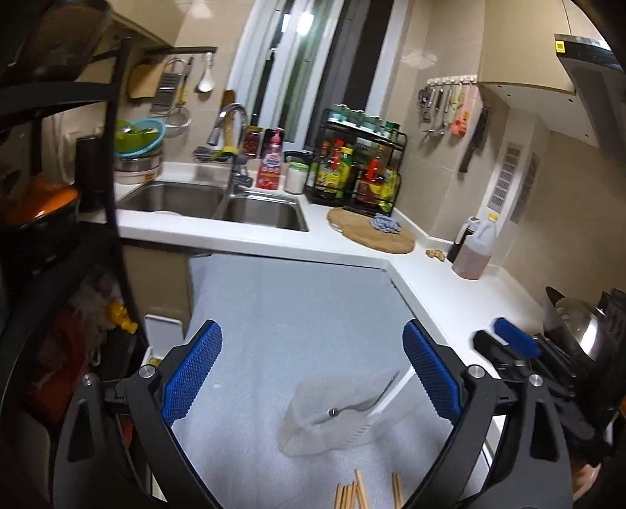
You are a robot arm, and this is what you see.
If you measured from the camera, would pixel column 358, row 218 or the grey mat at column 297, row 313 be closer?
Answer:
The grey mat at column 297, row 313.
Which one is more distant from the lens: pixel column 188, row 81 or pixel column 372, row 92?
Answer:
Pixel column 372, row 92.
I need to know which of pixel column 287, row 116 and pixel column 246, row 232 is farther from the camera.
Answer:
Pixel column 287, row 116.
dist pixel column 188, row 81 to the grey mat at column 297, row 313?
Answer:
1087mm.
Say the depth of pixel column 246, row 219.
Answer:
956mm.
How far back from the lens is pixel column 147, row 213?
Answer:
597mm.
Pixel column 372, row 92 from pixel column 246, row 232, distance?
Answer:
986mm.
